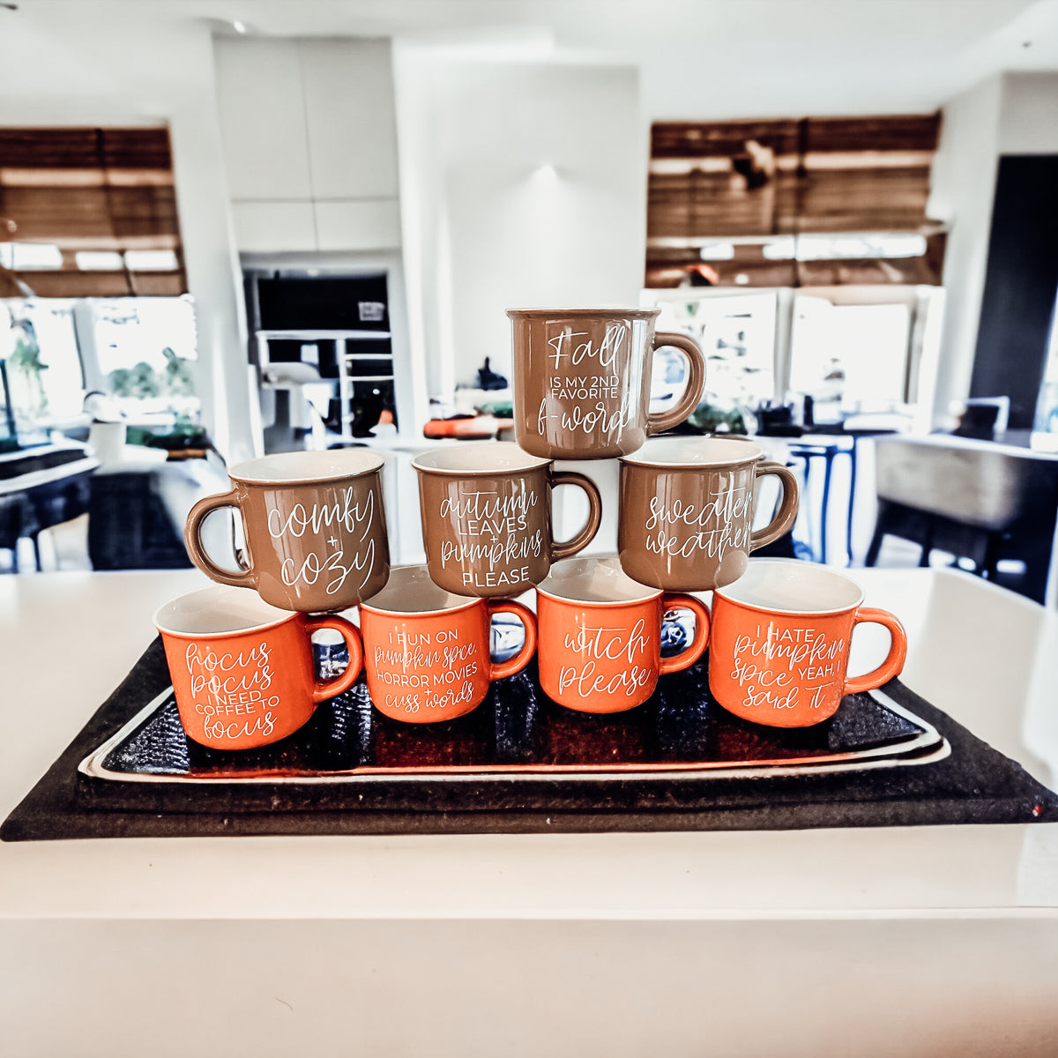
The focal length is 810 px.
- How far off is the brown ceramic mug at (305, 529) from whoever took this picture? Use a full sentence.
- The estimated depth of the brown ceramic mug at (305, 529) from the camera is 46.0 centimetres.
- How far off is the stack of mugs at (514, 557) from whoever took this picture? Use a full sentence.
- The estimated depth of the stack of mugs at (514, 557) from the camera is 48.8 centimetres.
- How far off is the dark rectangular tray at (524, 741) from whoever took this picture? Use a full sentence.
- The estimated depth of the dark rectangular tray at (524, 741) from the camera is 48.5 centimetres.
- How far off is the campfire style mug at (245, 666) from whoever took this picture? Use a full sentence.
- The estimated depth of the campfire style mug at (245, 666) from the camera is 46.4 centimetres.
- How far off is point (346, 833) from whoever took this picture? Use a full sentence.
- The estimated depth of point (346, 833) from the camera is 44.0 centimetres.
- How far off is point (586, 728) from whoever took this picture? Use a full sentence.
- The estimated depth of point (586, 728) from the camera is 49.9 centimetres.
